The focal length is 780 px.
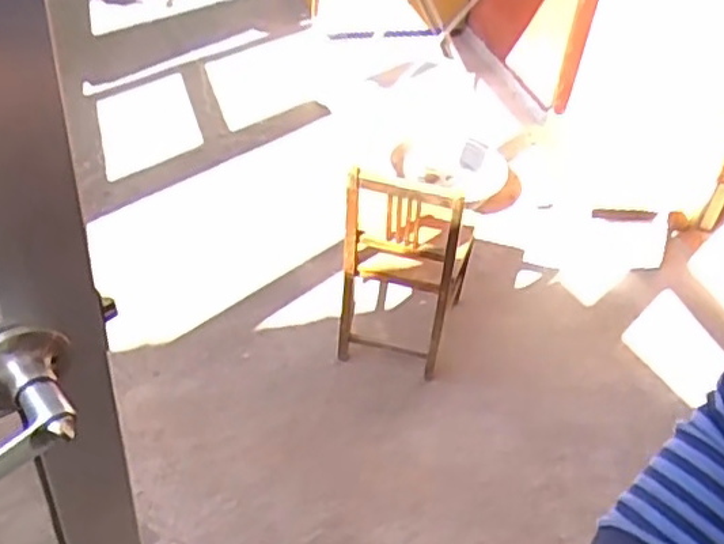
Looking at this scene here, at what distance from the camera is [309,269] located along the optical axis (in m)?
1.932

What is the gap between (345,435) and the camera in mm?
1629

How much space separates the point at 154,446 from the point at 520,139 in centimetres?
154.8

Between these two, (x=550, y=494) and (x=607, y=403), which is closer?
(x=550, y=494)

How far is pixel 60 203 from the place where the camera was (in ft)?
1.517

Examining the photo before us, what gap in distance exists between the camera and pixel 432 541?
1.422 metres

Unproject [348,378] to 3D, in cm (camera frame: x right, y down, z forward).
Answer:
(-2.9, 23.2, 169.1)

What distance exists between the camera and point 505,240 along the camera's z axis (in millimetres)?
2050

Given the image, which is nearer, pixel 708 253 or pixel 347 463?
pixel 347 463

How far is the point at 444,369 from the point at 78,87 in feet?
4.497

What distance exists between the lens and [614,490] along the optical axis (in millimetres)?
1414

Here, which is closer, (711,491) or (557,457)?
(711,491)

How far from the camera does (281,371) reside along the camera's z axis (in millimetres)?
1681

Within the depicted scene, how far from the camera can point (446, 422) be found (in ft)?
5.328

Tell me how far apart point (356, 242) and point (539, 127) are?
4.063 ft

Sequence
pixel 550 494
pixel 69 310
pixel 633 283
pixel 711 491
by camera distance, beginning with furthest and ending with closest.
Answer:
pixel 633 283
pixel 550 494
pixel 69 310
pixel 711 491

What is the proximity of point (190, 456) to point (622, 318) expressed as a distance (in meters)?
1.060

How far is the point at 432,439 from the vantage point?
1.624 meters

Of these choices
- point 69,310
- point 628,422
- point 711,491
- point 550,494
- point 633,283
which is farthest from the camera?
point 633,283

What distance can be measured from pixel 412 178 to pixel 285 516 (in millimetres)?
1150

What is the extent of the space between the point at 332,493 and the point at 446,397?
312 mm

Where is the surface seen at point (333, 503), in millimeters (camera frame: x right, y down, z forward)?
(-56, 461, 1553)

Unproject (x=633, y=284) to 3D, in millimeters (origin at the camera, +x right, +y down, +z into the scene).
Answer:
(697, 33, 1960)
